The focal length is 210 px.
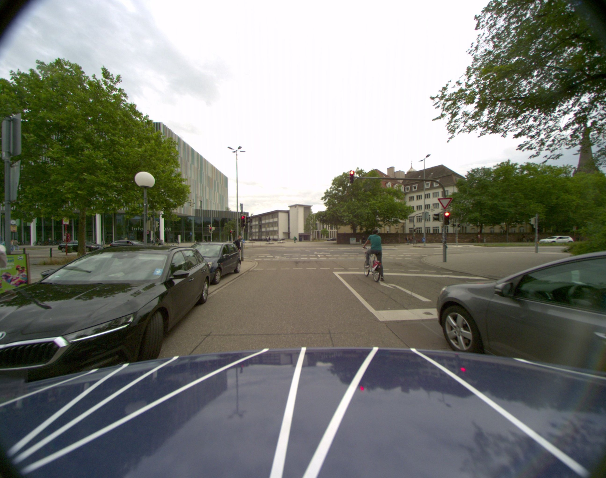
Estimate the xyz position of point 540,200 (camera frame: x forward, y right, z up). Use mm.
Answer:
(46075, 51129, 8951)

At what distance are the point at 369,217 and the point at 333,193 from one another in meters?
14.0

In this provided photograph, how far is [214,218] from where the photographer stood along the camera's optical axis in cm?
6642

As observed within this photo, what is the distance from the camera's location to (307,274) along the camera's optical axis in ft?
32.7

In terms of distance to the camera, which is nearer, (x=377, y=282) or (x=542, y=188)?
(x=377, y=282)

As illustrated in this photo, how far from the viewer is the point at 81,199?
426 inches

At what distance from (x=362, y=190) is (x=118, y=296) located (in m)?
48.9

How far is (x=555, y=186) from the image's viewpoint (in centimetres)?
4182

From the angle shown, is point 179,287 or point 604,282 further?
point 179,287

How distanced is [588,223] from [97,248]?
4512 cm

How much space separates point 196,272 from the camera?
5070 millimetres

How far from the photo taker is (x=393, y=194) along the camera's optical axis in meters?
46.6

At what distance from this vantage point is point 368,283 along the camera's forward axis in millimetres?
7452

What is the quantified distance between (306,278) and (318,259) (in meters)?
6.88

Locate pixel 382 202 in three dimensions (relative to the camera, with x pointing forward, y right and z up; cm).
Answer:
(4137, 1515, 748)

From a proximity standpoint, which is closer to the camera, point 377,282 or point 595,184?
point 377,282

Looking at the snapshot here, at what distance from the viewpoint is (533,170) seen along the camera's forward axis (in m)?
50.3

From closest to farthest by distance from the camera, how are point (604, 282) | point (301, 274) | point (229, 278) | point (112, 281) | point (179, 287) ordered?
point (604, 282), point (179, 287), point (112, 281), point (229, 278), point (301, 274)

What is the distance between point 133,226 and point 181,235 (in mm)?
11107

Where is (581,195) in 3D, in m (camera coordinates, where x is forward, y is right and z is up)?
(45.58, 59.48, 9.72)

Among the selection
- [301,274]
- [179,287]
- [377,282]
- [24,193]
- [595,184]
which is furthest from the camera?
[595,184]

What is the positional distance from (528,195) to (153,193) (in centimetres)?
6775

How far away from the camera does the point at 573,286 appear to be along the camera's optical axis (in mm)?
1631
